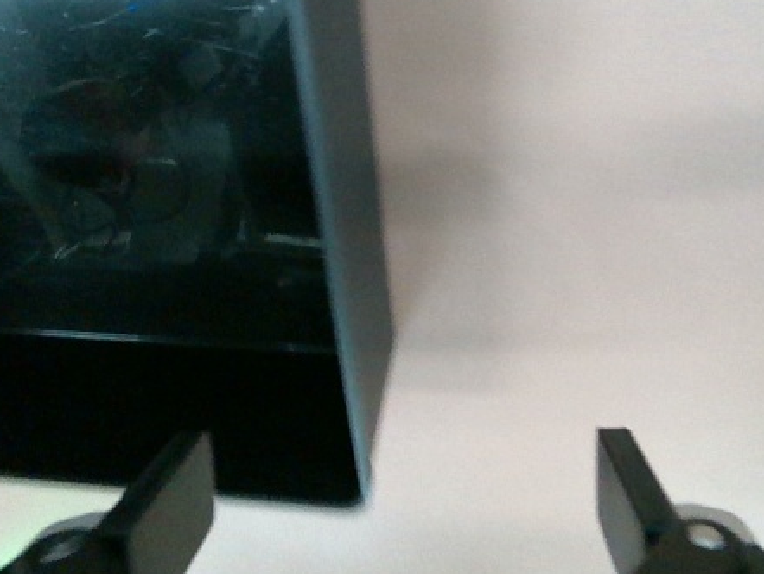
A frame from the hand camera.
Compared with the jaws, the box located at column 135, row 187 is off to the left.
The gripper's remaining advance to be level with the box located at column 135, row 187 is 19.3 centimetres.
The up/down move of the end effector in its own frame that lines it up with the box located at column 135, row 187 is 4.3 centimetres up.
